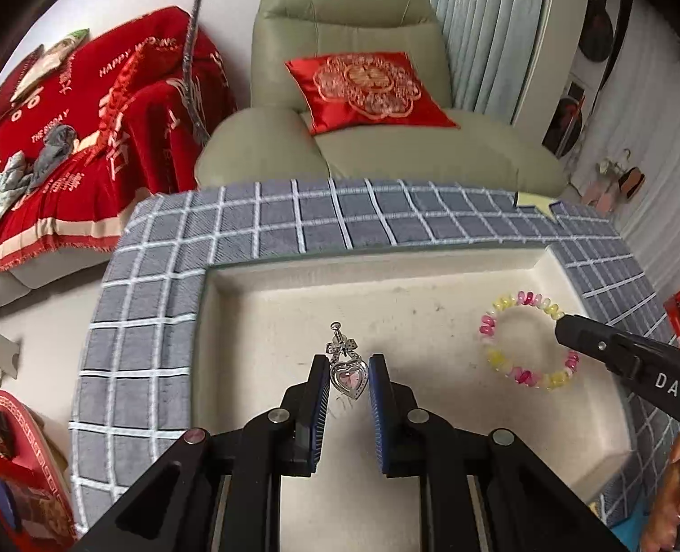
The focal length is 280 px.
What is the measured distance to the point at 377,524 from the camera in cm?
10.3

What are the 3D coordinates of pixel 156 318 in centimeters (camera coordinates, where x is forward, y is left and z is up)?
(17.7, 14.1, -3.1)

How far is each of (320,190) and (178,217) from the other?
0.151 metres

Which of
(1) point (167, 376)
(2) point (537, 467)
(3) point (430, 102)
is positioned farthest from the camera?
(3) point (430, 102)

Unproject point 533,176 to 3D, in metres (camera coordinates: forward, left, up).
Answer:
(0.562, -0.502, 0.270)

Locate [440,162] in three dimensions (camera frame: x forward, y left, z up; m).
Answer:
(0.537, -0.214, 0.249)

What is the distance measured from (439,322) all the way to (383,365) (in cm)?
9.2

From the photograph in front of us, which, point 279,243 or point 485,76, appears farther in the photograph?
point 485,76

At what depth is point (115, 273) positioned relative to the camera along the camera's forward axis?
0.645 ft

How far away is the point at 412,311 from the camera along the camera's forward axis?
191mm

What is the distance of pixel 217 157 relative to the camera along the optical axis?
44.8 cm

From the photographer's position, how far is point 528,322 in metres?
0.189

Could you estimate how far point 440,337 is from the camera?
0.584 feet

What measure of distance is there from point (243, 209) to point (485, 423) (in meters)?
0.273

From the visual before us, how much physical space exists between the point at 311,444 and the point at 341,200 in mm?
241

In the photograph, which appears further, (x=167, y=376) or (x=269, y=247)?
(x=269, y=247)

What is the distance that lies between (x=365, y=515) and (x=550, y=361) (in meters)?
0.177

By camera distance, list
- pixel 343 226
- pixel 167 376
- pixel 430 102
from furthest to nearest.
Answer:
pixel 430 102 > pixel 343 226 > pixel 167 376

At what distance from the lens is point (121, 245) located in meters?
0.219

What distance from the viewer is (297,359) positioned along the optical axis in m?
0.164

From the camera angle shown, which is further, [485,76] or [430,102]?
[485,76]

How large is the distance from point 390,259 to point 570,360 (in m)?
0.141

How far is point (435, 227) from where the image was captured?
0.842 ft
